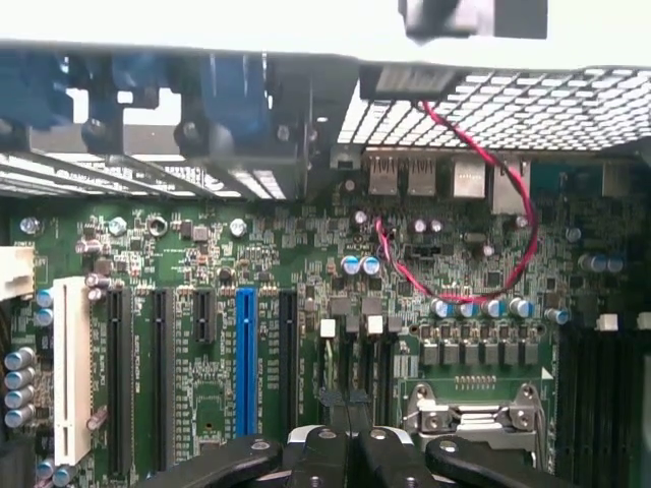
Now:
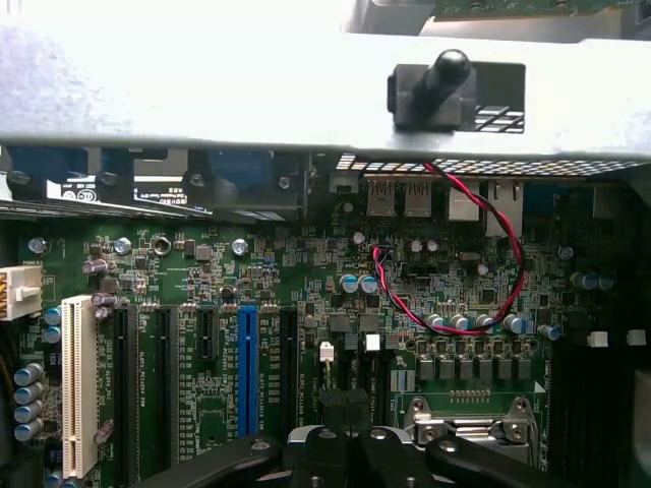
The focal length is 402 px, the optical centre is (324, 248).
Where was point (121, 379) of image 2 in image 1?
[115, 364]
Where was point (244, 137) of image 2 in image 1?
[238, 41]
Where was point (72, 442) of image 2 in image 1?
[64, 428]
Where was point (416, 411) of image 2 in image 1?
[420, 397]
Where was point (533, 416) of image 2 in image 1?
[540, 403]
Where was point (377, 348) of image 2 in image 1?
[380, 331]
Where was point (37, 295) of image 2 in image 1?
[28, 276]
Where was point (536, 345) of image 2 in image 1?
[543, 329]
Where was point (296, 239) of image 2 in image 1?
[296, 219]
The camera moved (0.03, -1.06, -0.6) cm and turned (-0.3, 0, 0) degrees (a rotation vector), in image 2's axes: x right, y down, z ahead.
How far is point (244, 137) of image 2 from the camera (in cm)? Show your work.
In image 1: (238, 41)
Lens distortion: small
Corrected for the turn = (238, 41) rotated by (0.3, 0, 0) degrees = (238, 38)
Disparity in y = 38 - 137 = -99 px
Pixels from centre = 38 - 248 = -210 px
Depth = (focal length * move down - pixels from centre * move ahead) / disparity = (402 * (-1.06) - (-210) * (-0.6)) / (-99) = (-426.12 - 126) / (-99) = -552.12 / (-99) = 5.6 cm
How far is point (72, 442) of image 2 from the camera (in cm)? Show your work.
In image 1: (64, 428)
Lens distortion: small
Corrected for the turn = (64, 428) rotated by (0.3, 0, 0) degrees = (65, 425)
Disparity in y = 425 - 442 = -17 px
Pixels from centre = 425 - 248 = 177 px
Depth = (focal length * move down - pixels from centre * move ahead) / disparity = (402 * (-1.06) - 177 * (-0.6)) / (-17) = (-426.12 - (-106.2)) / (-17) = -319.92 / (-17) = 18.8 cm
